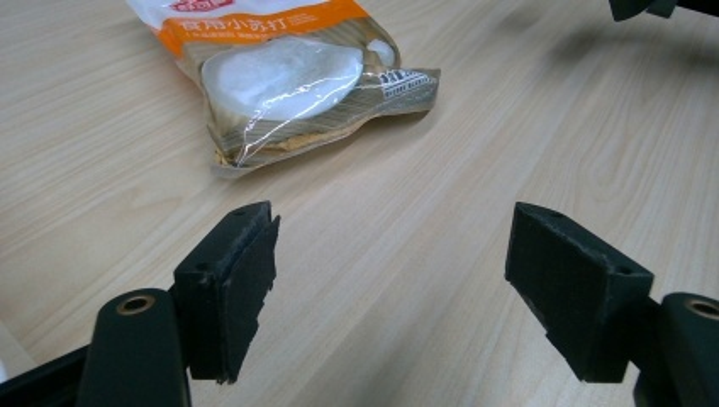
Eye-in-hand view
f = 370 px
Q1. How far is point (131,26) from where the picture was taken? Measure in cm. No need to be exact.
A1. 28 cm.

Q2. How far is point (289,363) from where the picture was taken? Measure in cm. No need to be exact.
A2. 14 cm.

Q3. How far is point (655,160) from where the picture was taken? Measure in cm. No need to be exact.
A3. 22 cm.

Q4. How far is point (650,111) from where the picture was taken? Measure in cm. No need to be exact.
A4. 25 cm.

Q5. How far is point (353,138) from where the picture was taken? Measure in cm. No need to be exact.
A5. 21 cm.

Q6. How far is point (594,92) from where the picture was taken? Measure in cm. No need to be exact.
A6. 26 cm.

